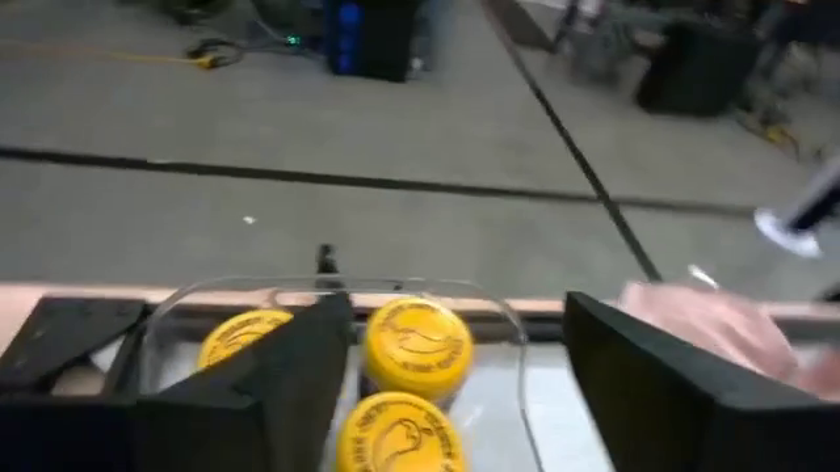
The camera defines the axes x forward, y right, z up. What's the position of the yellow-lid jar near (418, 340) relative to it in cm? [19.5, -0.2, -4.6]
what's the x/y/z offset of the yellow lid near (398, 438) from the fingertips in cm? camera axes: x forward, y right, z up [5.2, -1.9, -5.7]
